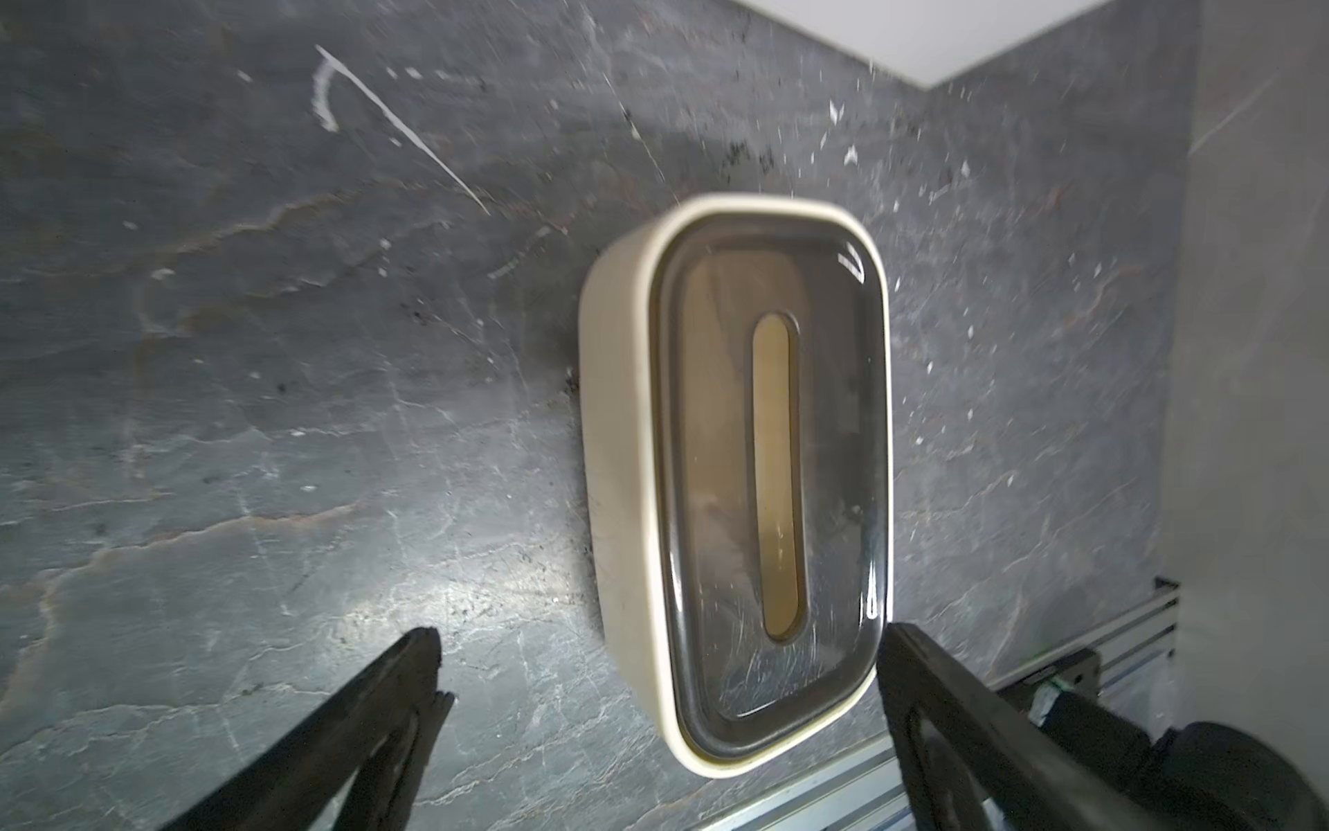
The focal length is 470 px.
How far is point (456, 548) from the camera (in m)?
0.19
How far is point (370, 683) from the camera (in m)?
0.08
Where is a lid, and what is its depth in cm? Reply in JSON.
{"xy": [768, 330], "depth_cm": 17.6}
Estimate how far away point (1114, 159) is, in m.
0.42
